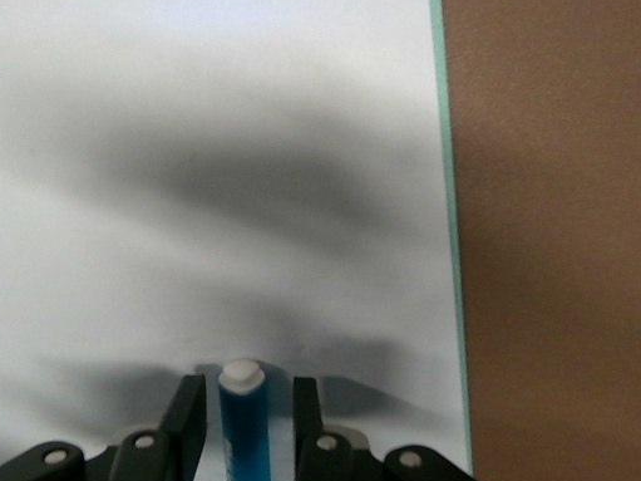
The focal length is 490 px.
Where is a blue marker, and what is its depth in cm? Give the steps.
Position in the image: (243, 386)
Endpoints: (225, 446), (268, 444)
Size in pixels = √((268 − 225)² + (446 − 444)²) = 43 px
True size ≈ 1.4 cm
Depth = focal length × true size ÷ size in pixels = 490 × 1.4 ÷ 43 = 16.0 cm
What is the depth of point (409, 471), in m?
0.10
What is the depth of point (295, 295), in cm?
16.0
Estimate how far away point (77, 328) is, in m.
0.17
